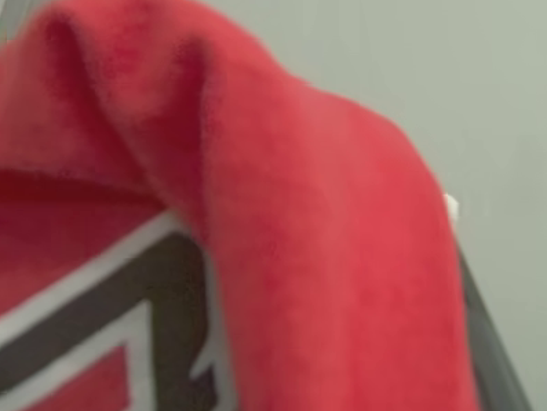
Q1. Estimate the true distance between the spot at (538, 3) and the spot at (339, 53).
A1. Roughly 9.0 inches

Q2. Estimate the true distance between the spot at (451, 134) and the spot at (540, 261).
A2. Roughly 11.1 inches

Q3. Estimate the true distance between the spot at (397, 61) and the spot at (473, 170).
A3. Roughly 7.4 inches

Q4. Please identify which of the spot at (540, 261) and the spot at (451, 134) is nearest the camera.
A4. The spot at (451, 134)

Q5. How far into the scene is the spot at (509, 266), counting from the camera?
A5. Roughly 34.3 inches

